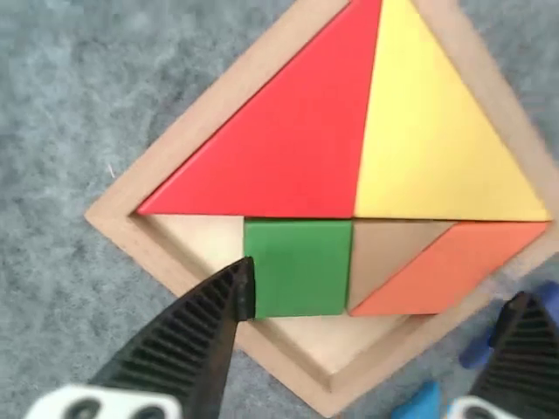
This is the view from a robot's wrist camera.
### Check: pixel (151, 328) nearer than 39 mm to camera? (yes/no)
no

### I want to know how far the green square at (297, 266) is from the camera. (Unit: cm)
13.6 cm

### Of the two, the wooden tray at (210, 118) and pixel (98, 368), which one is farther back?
pixel (98, 368)

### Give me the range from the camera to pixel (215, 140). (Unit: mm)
121 mm

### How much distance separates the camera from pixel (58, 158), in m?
0.125 m

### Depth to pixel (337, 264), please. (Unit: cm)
13.7 cm

